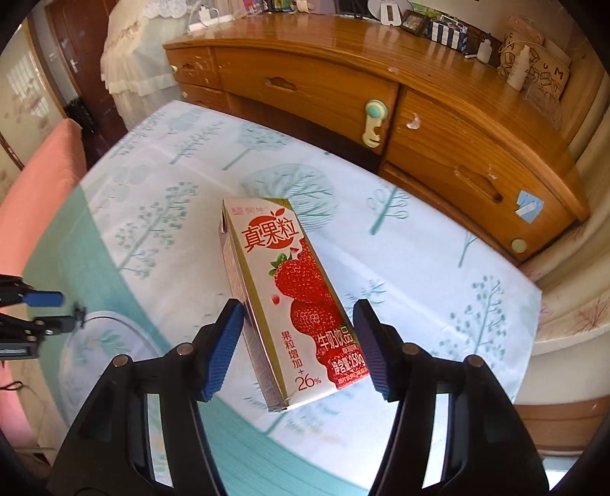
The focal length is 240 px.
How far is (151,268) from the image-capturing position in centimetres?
19.4

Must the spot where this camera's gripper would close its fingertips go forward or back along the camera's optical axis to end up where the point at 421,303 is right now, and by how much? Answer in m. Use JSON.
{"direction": "forward", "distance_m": 0.038}

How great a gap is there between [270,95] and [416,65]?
322 mm

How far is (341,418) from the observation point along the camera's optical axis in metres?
0.130

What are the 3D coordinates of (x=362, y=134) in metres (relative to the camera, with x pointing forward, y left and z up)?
(0.375, -0.113, 0.183)

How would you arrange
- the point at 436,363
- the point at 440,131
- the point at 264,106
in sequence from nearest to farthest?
the point at 436,363 → the point at 440,131 → the point at 264,106

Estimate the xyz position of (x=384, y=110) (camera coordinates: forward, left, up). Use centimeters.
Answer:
(30.6, -13.2, 19.8)

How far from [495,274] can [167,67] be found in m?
1.169

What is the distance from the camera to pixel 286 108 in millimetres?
454

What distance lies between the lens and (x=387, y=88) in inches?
10.83

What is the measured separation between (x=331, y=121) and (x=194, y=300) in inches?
15.06

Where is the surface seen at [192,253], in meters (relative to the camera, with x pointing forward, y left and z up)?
(0.199, 0.097, -0.013)

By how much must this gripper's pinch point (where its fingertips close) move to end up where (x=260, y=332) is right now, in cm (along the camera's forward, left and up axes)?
(-3.2, 1.8, -0.5)

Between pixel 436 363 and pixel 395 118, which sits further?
pixel 395 118

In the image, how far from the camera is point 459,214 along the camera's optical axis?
34.1 centimetres

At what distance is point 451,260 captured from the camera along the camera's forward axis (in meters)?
0.182

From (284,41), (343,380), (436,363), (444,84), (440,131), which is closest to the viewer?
(436,363)

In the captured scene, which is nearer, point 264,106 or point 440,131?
point 440,131

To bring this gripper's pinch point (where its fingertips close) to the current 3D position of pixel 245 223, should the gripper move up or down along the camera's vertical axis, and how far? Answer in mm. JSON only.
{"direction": "up", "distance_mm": 46}

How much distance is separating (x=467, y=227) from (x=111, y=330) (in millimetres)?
526

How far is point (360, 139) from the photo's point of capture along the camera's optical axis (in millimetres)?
387

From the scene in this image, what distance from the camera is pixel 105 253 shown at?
0.205m

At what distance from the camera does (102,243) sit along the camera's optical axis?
0.695 ft

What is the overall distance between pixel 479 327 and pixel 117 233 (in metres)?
0.385

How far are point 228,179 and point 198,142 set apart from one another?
0.097 m

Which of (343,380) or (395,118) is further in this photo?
(395,118)

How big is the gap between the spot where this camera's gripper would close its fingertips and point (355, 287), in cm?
6.5
